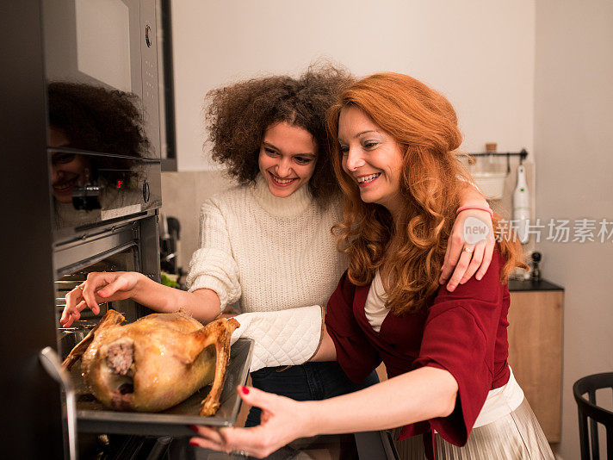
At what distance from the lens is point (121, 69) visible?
2.49 feet

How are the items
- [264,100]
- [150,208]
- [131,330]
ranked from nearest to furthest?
[131,330] < [150,208] < [264,100]

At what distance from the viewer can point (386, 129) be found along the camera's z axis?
1110 mm

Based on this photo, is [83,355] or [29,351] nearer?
[29,351]

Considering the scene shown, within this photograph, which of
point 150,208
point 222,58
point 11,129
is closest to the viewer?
point 11,129

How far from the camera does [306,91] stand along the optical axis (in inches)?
54.2

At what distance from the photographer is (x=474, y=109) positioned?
112 inches

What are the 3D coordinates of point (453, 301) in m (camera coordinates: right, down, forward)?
(0.26, 0.13, 0.97)

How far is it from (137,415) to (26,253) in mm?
196

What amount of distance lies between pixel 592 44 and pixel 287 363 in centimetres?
192

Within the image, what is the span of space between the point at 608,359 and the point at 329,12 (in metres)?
2.06

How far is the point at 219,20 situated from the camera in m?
2.77

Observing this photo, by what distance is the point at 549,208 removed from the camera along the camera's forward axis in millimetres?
2690

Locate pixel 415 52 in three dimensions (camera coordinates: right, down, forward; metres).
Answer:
(0.56, -0.92, 2.81)

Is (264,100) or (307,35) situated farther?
(307,35)

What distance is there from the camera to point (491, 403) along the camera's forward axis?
115 centimetres

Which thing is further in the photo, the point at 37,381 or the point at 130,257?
the point at 130,257

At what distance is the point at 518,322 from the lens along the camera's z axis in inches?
100

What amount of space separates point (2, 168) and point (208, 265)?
32.2 inches

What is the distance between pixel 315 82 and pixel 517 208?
1.75 metres

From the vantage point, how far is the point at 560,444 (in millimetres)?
2576

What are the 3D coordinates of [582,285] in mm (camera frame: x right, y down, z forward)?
(1200, 242, 2358)

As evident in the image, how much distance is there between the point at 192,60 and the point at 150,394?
2.44 meters
